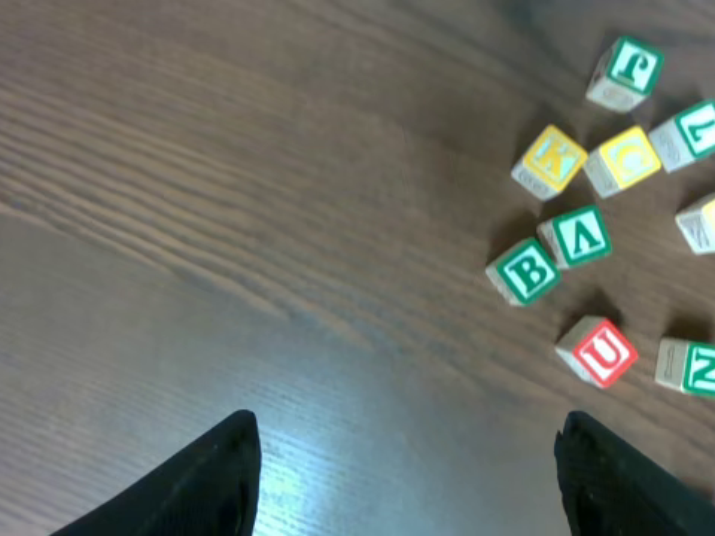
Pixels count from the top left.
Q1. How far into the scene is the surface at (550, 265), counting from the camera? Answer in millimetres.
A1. From the viewpoint of this photo, the surface at (550, 265) is 275 mm away.

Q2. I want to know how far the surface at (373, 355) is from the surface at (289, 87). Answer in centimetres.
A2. Between the surface at (373, 355) and the surface at (289, 87), the distance is 18 cm.

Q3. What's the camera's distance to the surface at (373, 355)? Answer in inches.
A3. The surface at (373, 355) sits 12 in from the camera.

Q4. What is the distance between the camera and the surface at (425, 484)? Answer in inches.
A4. In this image, the depth of the surface at (425, 484) is roughly 12 in.

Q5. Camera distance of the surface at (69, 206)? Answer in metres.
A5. Looking through the camera, the surface at (69, 206) is about 0.33 m away.

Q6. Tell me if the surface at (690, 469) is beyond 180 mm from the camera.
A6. yep

